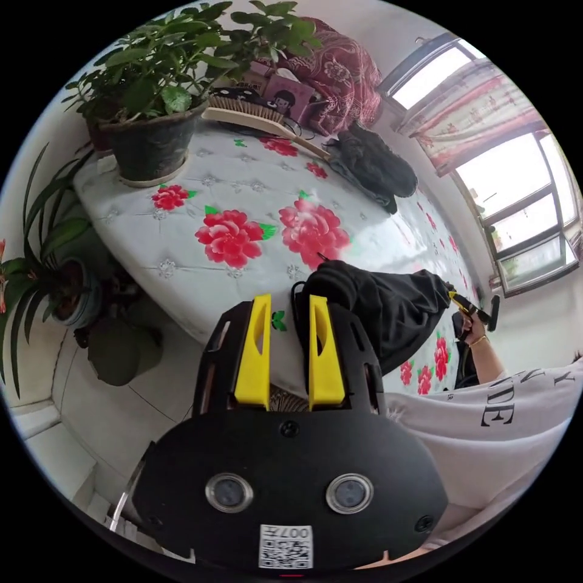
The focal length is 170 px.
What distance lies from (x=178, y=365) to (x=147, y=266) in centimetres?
94.0

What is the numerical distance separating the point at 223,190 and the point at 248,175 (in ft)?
0.299

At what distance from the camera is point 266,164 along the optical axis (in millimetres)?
403

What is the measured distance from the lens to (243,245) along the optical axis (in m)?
0.320

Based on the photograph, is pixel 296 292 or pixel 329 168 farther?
pixel 329 168

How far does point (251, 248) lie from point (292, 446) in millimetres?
327

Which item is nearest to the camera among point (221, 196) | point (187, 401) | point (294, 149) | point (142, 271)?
point (142, 271)

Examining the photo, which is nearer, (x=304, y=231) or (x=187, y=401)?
(x=304, y=231)

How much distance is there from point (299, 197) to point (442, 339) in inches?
34.14

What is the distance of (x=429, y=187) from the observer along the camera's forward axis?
1213 millimetres

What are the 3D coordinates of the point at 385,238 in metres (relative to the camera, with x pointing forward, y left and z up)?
(0.559, -0.341, 0.215)

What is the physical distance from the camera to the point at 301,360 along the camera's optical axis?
30.8 cm

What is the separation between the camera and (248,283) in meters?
0.302

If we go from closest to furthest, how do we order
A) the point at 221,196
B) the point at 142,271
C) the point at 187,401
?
1. the point at 142,271
2. the point at 221,196
3. the point at 187,401

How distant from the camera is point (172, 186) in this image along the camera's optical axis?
28.0 cm

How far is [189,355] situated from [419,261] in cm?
138.6

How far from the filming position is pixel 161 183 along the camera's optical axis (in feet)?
0.869

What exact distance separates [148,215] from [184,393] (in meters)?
1.058

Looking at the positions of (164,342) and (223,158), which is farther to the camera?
(164,342)

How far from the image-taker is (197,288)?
0.857 ft

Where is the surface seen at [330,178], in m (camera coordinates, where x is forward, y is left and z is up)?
(0.508, -0.127, 0.412)

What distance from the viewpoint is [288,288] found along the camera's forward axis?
1.105 feet

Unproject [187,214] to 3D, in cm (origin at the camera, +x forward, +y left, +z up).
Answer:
(28.2, 21.2, 16.6)
